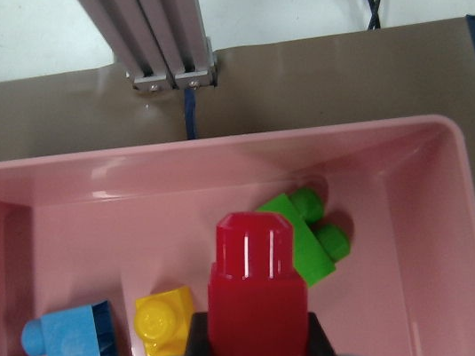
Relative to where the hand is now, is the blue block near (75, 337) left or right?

For the blue block near (75, 337), it's left.

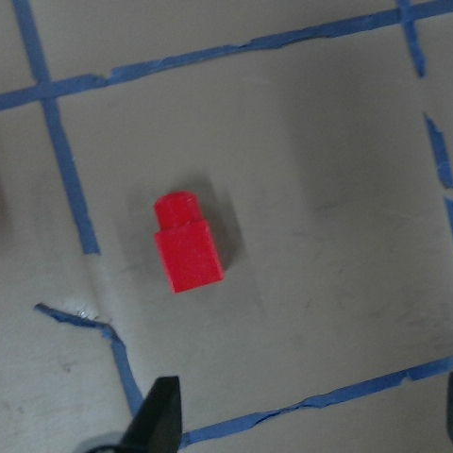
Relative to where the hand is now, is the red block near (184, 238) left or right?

For the red block near (184, 238), it's left.

